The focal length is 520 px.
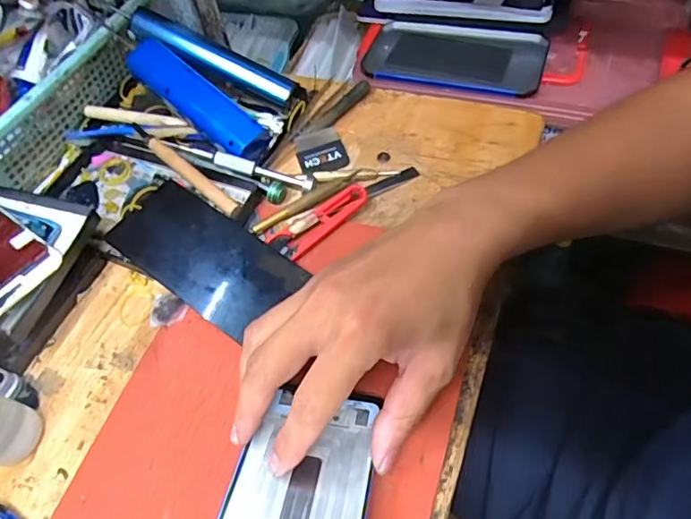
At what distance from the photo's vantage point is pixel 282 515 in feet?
0.855

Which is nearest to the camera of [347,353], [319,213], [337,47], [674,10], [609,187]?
[347,353]

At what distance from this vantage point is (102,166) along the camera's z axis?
44.5cm

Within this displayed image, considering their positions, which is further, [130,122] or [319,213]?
[130,122]

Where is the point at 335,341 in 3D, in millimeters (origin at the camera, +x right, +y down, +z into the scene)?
(-5, 39, 250)

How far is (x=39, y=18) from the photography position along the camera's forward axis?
0.420m

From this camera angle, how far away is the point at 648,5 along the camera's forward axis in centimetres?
53.9

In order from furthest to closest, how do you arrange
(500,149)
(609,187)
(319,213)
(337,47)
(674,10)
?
(337,47)
(674,10)
(500,149)
(319,213)
(609,187)

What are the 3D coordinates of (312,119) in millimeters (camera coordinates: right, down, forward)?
(-28, -122, 455)

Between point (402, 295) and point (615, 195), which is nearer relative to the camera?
point (402, 295)

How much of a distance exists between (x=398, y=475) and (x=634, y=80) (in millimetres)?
429

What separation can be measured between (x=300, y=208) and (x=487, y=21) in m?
0.299

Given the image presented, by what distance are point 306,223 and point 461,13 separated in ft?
0.992

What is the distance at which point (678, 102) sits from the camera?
1.047ft

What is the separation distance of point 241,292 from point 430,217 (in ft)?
0.464

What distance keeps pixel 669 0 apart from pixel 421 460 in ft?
1.750

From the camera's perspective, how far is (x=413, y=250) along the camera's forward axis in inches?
10.67

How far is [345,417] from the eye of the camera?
302mm

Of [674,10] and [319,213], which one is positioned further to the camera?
[674,10]

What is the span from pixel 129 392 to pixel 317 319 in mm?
154

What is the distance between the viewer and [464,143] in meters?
0.430

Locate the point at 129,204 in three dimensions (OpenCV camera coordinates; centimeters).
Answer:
(-17.3, -4.4, 41.8)

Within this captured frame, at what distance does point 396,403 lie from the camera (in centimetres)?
27.3
